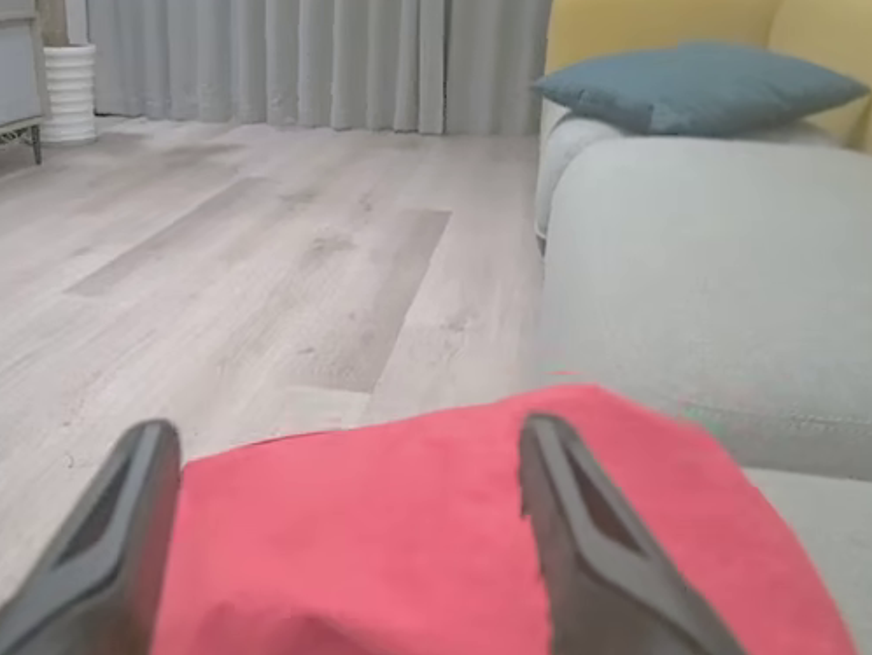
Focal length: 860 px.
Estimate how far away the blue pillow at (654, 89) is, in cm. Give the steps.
Actual size: about 63.7 cm
Edges: (536, 89), (867, 89)
Size in the image = 867 - 536 = 331 px
Distance from the camera = focal length * actual size / size in the image = 860 * 63.7 / 331 = 165.5 cm
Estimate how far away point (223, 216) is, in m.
2.37
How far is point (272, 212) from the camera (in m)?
2.42
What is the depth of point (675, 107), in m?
1.55
